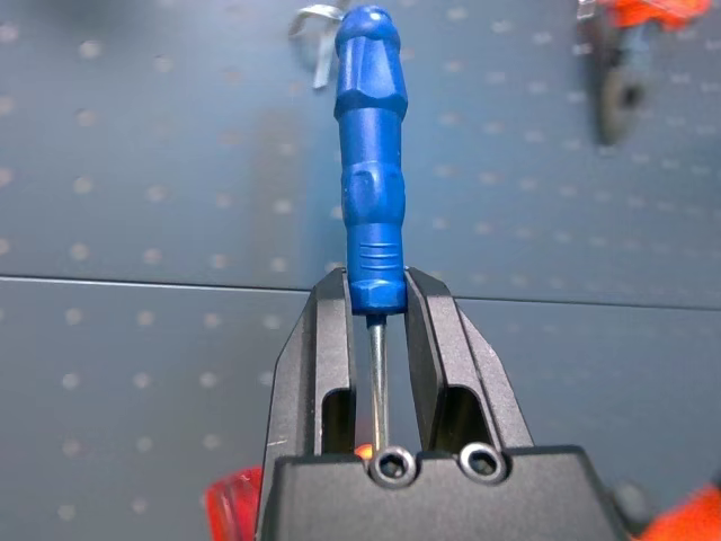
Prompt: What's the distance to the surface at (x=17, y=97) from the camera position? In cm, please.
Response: 14.9 cm.

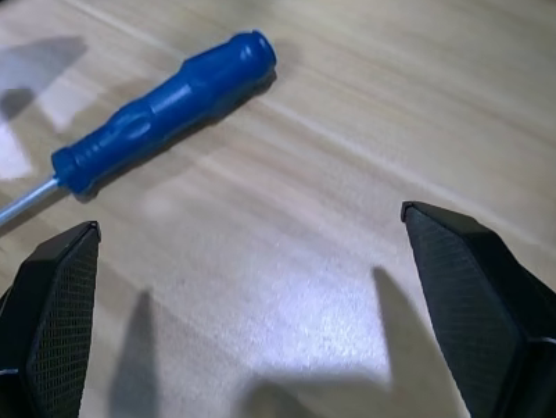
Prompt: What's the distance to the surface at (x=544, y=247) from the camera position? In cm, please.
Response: 19.9 cm.

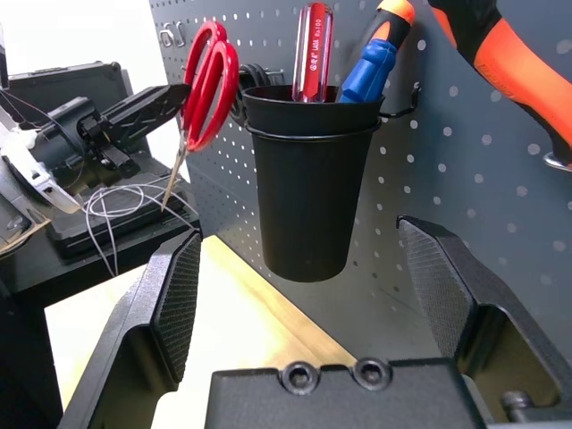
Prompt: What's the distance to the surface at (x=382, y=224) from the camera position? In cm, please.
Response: 27.1 cm.

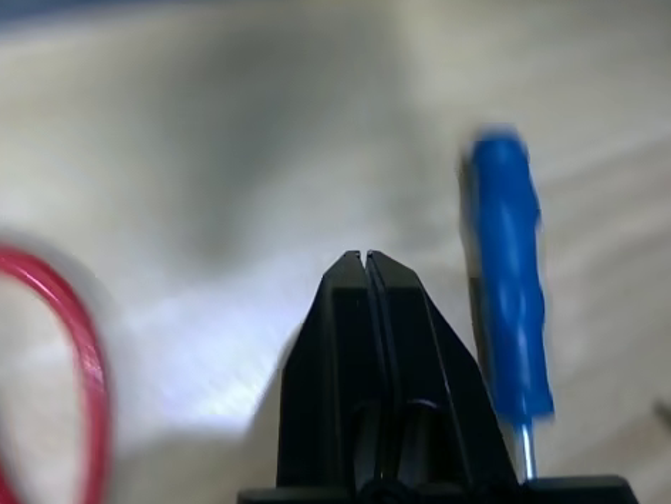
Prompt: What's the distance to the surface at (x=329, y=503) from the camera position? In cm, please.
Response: 6.7 cm.

